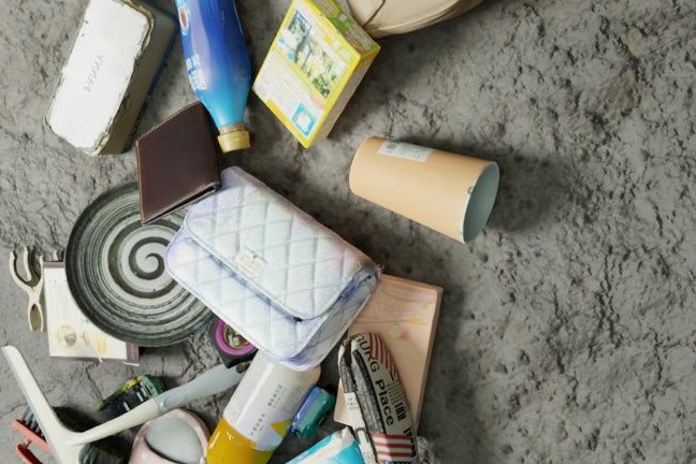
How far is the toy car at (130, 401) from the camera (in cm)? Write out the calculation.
Opposite edges: (96, 415), (161, 378)
True span ≈ 8.4 cm
Apparent span = √((161 − 96)² + (415 − 378)²) = 75 px
Focal length ≈ 990 px
Distance from the camera = focal length × true span ÷ apparent span = 990 × 8.4 ÷ 75 = 110.9 cm
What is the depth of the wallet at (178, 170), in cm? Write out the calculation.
Opposite edges: (200, 102), (142, 222)
True span ≈ 13.7 cm
Apparent span = √((200 − 142)² + (222 − 102)²) = 133 px
Distance from the camera = focal length × true span ÷ apparent span = 990 × 13.7 ÷ 133 = 102.0 cm
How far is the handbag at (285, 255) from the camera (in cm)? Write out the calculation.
Opposite edges: (186, 208), (349, 325)
True span ≈ 19.6 cm
Apparent span = √((349 − 186)² + (325 − 208)²) = 201 px
Distance from the camera = focal length × true span ÷ apparent span = 990 × 19.6 ÷ 201 = 96.5 cm
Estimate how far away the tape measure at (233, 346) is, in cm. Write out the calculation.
Opposite edges: (211, 327), (250, 360)
True span ≈ 5.3 cm
Apparent span = √((250 − 211)² + (360 − 327)²) = 51 px
Distance from the camera = focal length × true span ÷ apparent span = 990 × 5.3 ÷ 51 = 102.9 cm
